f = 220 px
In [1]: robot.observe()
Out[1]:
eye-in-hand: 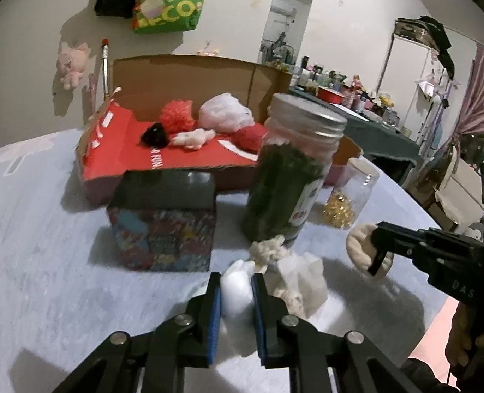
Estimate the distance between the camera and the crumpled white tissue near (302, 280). I'd estimate 14.0 cm.
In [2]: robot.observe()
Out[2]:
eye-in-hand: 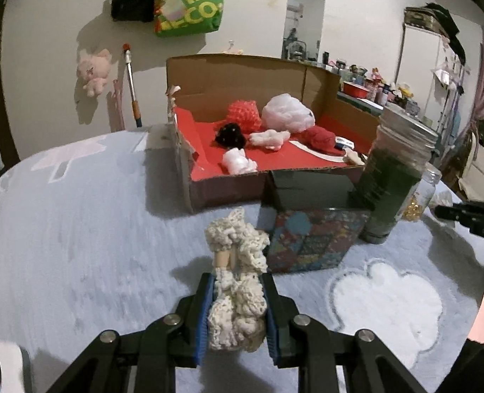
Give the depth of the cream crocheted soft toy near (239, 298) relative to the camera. It's roughly 9.3 cm from the lens.
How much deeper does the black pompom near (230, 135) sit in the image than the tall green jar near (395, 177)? Just about 14.7 cm.
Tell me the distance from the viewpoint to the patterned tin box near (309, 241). Approximately 13.7 cm.
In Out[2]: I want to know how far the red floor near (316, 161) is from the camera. 30.6 cm, roughly.
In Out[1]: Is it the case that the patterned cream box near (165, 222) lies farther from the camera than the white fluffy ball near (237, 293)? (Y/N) Y
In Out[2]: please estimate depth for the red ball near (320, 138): It's about 32.9 cm away.
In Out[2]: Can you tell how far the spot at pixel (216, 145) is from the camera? That's 31.7 cm.
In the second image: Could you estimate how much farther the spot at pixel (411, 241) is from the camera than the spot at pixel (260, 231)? Looks like 7.4 cm.
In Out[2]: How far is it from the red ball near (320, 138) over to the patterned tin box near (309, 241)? Around 24.3 cm, point to point.
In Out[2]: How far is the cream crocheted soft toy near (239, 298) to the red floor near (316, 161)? It's about 26.1 cm.
